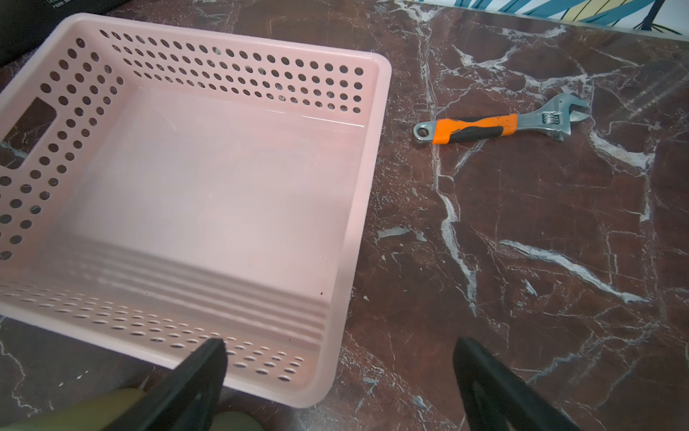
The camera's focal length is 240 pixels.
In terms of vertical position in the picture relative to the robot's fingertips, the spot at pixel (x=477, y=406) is further down.
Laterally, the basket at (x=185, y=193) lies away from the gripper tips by 0.172 meters left.
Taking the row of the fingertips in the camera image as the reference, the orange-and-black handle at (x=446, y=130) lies above it.
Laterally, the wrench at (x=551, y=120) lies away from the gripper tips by 0.241 meters right.
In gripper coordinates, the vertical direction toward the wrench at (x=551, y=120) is up.
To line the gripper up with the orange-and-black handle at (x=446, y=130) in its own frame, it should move 0.118 meters right and 0.043 meters up.
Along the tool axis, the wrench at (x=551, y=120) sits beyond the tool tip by 0.230 meters.
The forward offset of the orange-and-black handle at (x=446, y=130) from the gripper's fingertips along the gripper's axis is 0.219 meters.
